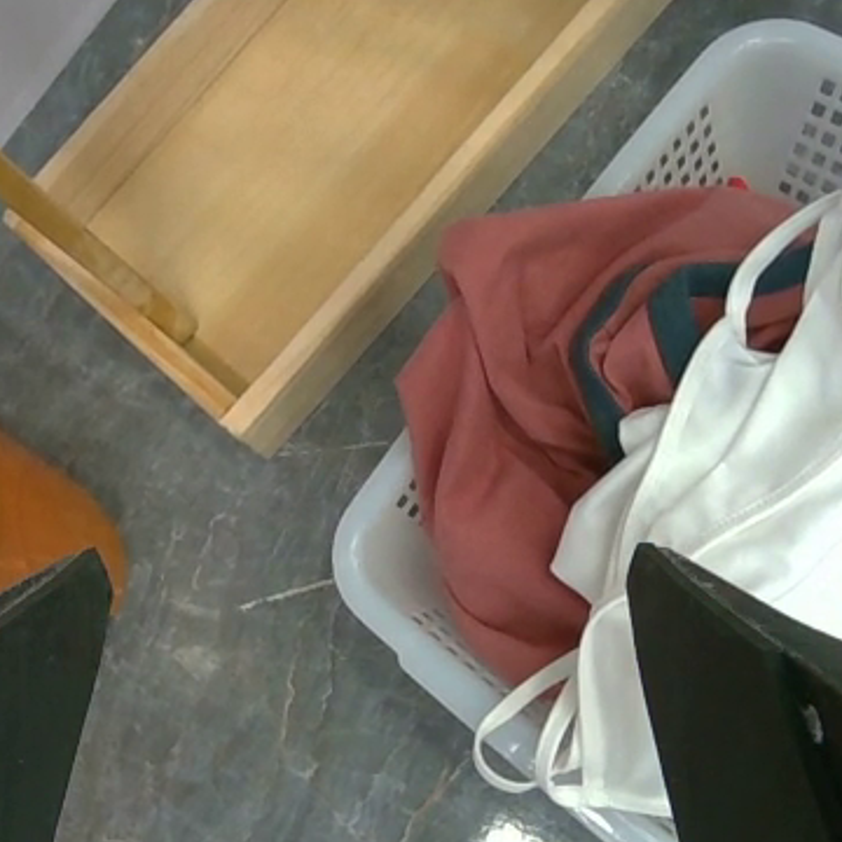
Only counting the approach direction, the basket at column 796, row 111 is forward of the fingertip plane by 33.4cm.
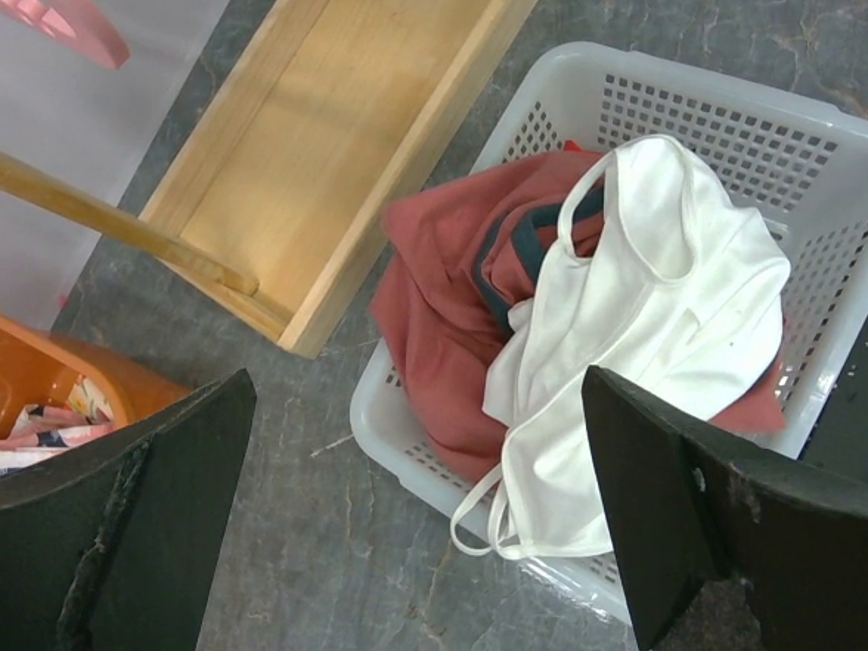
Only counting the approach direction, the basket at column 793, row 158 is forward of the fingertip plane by 25.6cm.
